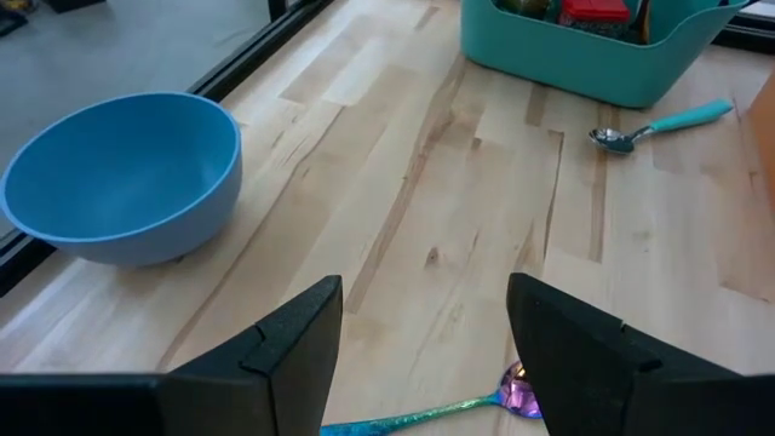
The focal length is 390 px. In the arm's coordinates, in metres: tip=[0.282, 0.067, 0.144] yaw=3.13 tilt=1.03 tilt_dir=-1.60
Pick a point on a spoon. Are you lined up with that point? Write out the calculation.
Spoon: at (512, 397)
Spot straight below the gripper: (404, 420)
Offset right in the image ≈ 0.067 m
Offset up in the image ≈ 0.012 m
Image right, in the arm's axes = (cos(yaw), sin(yaw)) = (cos(3.13), sin(3.13)) = (-1.000, 0.012)
Image up, in the arm's axes = (-sin(yaw), cos(yaw)) = (-0.012, -1.000)
Move = offset right · image right + offset up · image up = 0.067 · (-1.000, 0.012) + 0.012 · (-0.012, -1.000) = (-0.067, -0.011) m
New position = tip + move = (0.282, 0.067) + (-0.067, -0.011) = (0.215, 0.056) m
Distance to move = √((-0.067)² + (-0.011)²) = 0.068 m
Lined up (within 0.02 m)? 0.068 ≥ 0.02, so no
